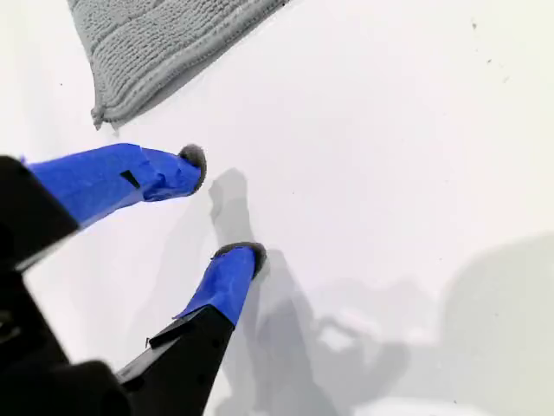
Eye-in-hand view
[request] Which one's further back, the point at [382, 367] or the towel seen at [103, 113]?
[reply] The towel seen at [103, 113]
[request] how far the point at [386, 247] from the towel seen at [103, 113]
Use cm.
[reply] 16.7 cm
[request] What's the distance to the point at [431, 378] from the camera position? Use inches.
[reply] 4.7 in
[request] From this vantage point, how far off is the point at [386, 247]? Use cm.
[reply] 13.0 cm
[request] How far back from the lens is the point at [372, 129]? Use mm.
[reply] 135 mm
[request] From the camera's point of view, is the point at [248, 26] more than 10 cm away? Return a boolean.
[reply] True
